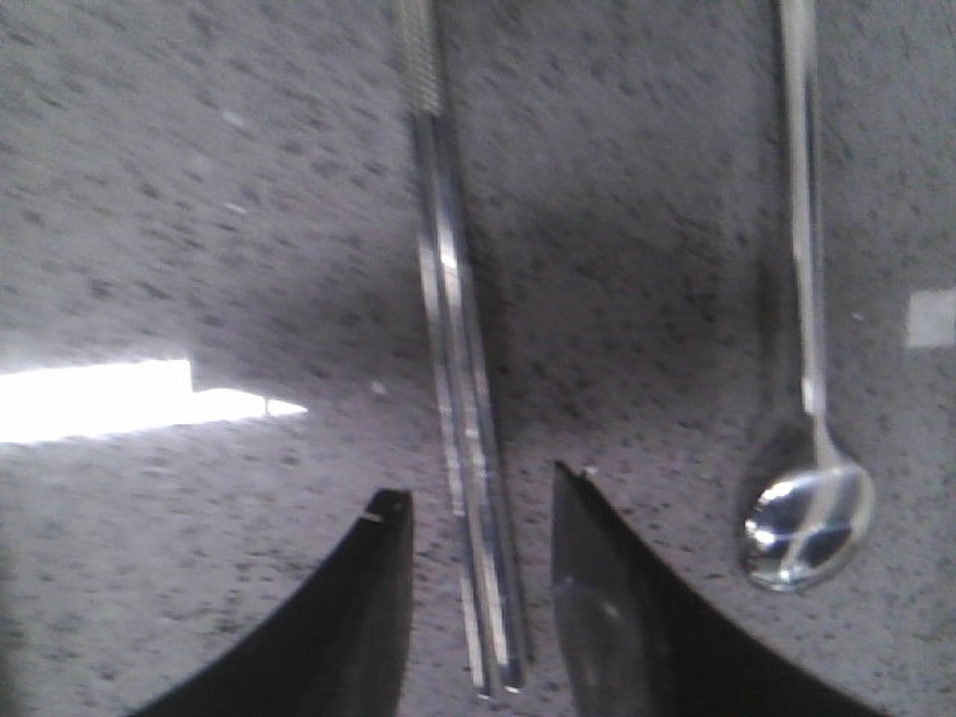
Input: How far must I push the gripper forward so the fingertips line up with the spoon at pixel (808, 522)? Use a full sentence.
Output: Projected onto the approach axis, the distance from the fingertips to the spoon at pixel (808, 522) comes to 7.0 cm.
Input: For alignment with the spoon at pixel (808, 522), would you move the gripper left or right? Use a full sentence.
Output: Horizontally, the spoon at pixel (808, 522) is offset from the gripper to the right.
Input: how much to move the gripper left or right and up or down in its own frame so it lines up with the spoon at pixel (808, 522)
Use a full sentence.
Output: To line the gripper up with the spoon at pixel (808, 522) in its own frame, it should move 8.5 cm right and 4.3 cm down.
